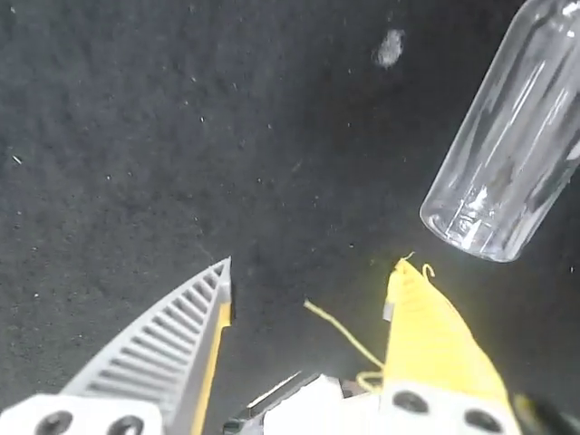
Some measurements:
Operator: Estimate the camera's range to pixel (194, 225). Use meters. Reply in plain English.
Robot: I'd say 0.185 metres.
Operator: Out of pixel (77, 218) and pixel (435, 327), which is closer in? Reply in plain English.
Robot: pixel (435, 327)
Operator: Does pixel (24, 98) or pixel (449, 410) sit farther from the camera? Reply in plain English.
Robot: Pixel (24, 98) is further.
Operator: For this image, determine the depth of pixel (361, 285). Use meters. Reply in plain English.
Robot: 0.205 metres, roughly.
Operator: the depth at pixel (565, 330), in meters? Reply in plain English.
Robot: About 0.227 metres.
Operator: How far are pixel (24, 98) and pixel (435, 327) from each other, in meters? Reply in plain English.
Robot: Around 0.161 metres, point to point.
